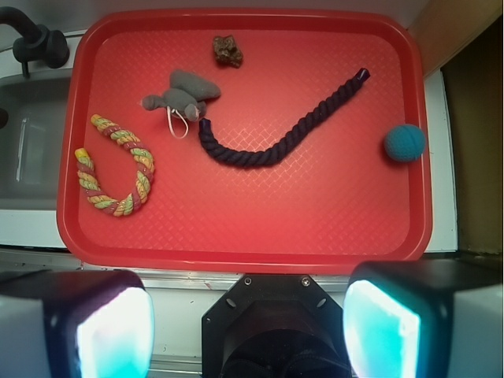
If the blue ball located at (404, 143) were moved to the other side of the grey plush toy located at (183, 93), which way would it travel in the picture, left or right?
Left

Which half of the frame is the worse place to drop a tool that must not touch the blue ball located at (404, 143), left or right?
Right

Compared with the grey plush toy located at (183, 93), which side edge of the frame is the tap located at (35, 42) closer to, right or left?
Left

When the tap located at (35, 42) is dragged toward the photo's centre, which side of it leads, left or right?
Right

